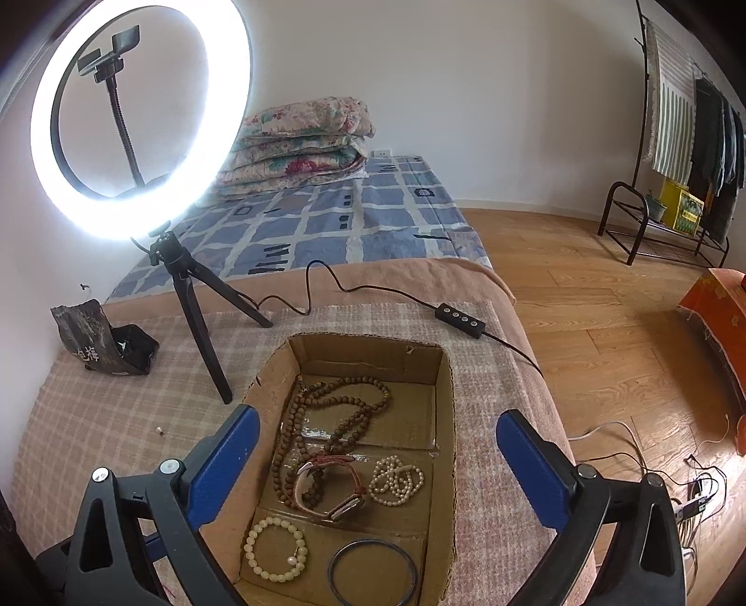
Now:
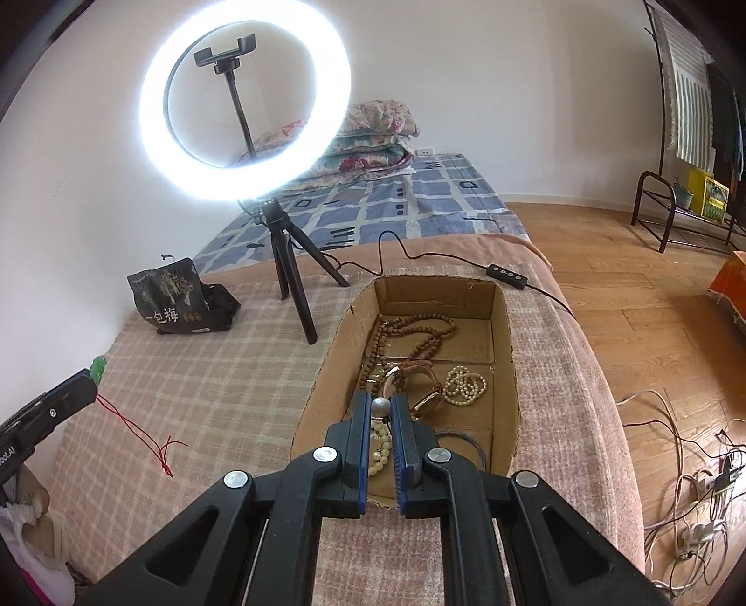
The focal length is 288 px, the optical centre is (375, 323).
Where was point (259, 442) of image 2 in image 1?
hidden
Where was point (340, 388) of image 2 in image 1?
[247, 482]
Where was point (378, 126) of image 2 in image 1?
[329, 125]
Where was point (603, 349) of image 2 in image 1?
[566, 375]
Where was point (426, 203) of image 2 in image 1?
[374, 215]
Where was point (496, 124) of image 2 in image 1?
[461, 126]
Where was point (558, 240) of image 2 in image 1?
[520, 251]
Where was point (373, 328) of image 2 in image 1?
[290, 395]
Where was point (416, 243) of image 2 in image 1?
[353, 270]
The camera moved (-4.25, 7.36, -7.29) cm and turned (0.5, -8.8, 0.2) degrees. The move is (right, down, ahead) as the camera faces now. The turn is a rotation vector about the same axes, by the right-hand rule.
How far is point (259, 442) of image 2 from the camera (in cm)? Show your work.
Same point in image 1: hidden, so can't triangulate
Depth by eye ~ 28.8 cm
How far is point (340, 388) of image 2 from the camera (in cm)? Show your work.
Same point in image 1: (247, 482)
Lens distortion: too large to triangulate
Depth by eye ~ 29.1 cm
